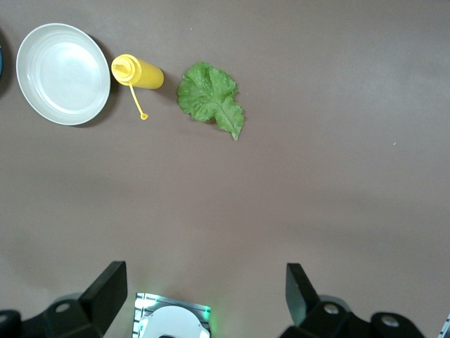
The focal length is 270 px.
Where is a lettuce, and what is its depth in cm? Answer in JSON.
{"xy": [211, 98], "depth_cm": 55.9}
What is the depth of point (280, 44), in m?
0.536
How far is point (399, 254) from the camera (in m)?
0.631
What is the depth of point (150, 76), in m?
0.483
